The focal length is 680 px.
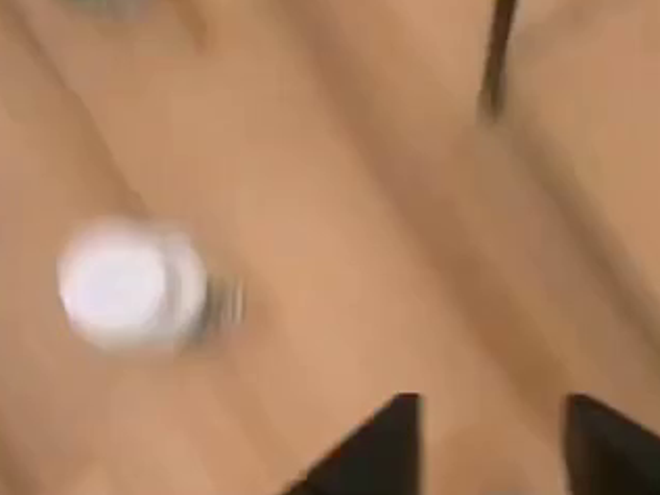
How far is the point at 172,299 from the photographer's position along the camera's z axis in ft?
0.941

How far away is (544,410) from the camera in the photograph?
1.086 ft

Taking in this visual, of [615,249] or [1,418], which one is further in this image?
[1,418]

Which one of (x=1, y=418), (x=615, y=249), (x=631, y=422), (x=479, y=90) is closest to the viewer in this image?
(x=631, y=422)

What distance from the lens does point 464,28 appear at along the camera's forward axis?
1.192 feet

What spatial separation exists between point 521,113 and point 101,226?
0.758ft

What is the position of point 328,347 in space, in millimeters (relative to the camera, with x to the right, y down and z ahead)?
(0, 52, 356)

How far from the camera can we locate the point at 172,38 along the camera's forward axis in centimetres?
39.2

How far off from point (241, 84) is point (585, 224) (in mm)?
197

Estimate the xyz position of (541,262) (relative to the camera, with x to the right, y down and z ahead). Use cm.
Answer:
(11.0, 0.7, 34.1)

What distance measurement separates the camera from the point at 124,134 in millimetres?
390

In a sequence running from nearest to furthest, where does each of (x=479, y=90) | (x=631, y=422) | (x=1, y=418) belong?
(x=631, y=422) → (x=479, y=90) → (x=1, y=418)

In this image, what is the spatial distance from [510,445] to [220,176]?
0.208 metres

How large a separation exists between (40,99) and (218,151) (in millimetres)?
103

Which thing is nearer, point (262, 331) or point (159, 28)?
point (262, 331)

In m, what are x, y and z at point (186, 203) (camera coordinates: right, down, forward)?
(-0.074, -0.022, 0.379)

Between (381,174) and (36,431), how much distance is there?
0.746 ft

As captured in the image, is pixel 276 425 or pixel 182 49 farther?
pixel 182 49

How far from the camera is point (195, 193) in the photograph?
0.379m

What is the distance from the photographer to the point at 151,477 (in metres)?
0.364

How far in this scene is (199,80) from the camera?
386 millimetres

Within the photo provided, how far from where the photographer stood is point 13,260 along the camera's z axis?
39.3cm

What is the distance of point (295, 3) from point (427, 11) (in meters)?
0.071
